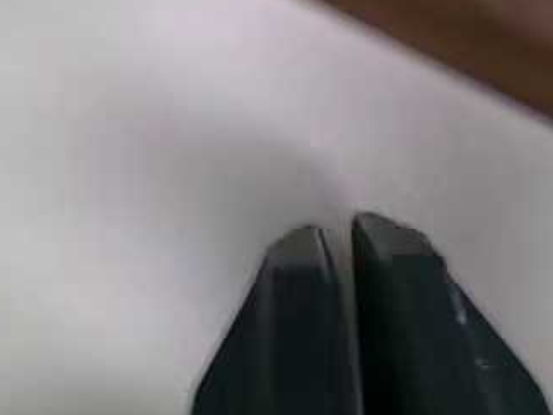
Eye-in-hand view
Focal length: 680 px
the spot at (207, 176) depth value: 112 mm.
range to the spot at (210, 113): 117 mm.
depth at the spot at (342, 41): 125 mm.
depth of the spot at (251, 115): 117 mm.
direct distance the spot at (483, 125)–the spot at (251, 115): 41 mm.
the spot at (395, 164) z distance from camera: 114 mm.
